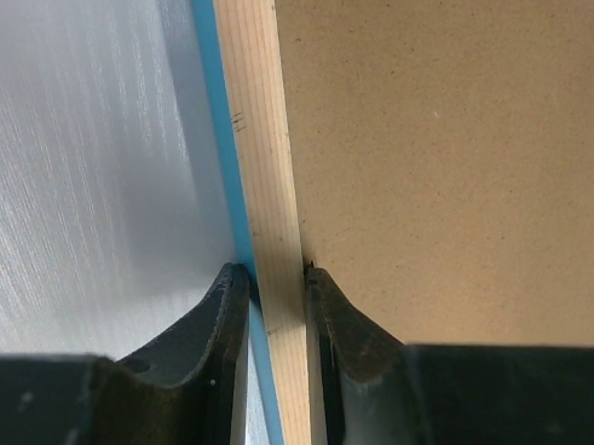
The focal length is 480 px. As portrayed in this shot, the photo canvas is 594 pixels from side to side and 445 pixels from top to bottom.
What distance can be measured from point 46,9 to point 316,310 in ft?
0.296

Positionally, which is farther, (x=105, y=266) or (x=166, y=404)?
(x=105, y=266)

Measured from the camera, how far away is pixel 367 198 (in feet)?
0.485

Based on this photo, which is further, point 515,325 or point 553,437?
point 515,325

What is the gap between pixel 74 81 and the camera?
110mm

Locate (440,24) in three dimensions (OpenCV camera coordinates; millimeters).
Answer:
(40, -55, 133)

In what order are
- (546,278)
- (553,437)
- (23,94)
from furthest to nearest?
1. (546,278)
2. (23,94)
3. (553,437)

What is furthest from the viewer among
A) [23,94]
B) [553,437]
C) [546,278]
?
[546,278]

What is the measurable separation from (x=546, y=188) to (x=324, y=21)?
114 mm

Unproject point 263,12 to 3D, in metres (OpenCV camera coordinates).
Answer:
(-0.007, -0.046, 0.103)

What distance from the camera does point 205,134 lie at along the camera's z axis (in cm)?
12.7

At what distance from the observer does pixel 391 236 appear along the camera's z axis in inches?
6.25

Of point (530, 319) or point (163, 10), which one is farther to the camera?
point (530, 319)

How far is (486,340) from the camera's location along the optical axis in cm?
20.7

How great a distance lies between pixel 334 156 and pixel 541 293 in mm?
131

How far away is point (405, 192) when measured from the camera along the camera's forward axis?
0.153 m

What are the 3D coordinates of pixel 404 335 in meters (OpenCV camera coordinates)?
(0.041, 0.044, 0.184)

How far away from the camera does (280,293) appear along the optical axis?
14.0cm

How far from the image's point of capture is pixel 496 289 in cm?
19.5

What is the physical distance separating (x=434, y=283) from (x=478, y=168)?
1.77 inches

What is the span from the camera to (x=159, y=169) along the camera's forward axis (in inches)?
4.95

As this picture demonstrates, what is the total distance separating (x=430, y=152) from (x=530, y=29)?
0.049 meters

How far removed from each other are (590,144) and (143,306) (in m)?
0.172
